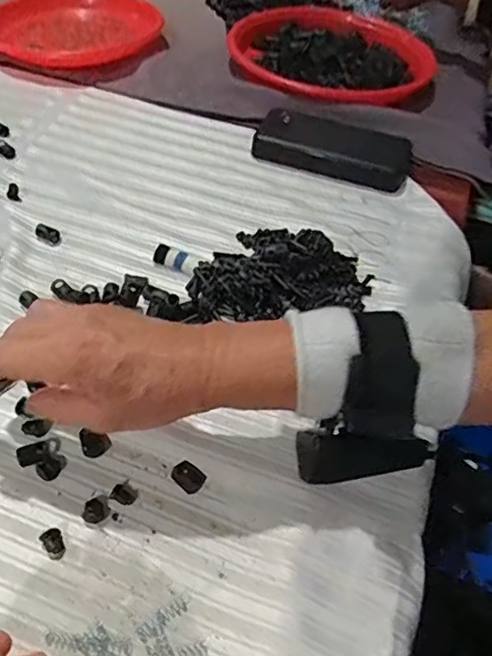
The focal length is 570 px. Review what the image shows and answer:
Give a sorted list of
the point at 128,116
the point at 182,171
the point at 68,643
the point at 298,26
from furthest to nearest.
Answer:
1. the point at 298,26
2. the point at 128,116
3. the point at 182,171
4. the point at 68,643

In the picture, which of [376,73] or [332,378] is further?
[376,73]

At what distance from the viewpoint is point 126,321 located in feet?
0.999

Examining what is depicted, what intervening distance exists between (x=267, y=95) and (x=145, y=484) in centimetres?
48.3

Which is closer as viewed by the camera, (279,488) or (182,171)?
(279,488)

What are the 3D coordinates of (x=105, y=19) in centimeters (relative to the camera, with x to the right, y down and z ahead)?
(-18.0, -37.7, 75.6)

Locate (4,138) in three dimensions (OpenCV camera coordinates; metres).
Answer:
(-0.244, -0.186, 0.579)

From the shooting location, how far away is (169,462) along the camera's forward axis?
1.178ft

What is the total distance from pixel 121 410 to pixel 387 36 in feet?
2.007

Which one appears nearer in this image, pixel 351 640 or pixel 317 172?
pixel 351 640

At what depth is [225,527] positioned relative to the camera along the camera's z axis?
13.20 inches

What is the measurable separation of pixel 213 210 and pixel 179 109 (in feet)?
0.595

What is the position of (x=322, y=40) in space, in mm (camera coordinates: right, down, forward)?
(84, -331, 741)

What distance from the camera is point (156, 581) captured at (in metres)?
0.305

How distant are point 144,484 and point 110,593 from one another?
73 mm

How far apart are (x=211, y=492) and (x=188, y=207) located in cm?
29.5

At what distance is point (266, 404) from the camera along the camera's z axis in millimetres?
299

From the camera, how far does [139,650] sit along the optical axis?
0.908ft

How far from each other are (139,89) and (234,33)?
0.130 meters

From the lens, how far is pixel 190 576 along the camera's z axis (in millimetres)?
310

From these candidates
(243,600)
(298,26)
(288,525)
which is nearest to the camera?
(243,600)

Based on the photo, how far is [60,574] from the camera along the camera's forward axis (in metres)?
0.297

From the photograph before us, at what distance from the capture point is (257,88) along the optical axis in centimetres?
68.2
